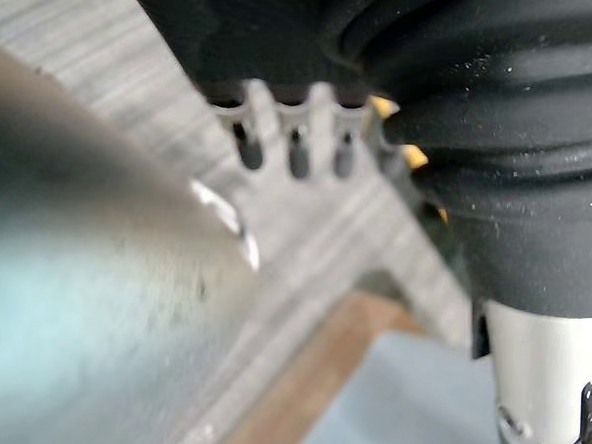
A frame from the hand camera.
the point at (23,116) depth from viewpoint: 2.7 inches
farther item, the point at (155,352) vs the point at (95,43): The point at (95,43)
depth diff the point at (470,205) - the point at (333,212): -24.3 inches
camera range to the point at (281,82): 3.9 inches
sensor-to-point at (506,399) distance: 3.9 inches
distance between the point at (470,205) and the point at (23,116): 3.8 inches
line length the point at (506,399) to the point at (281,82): 5.3 inches
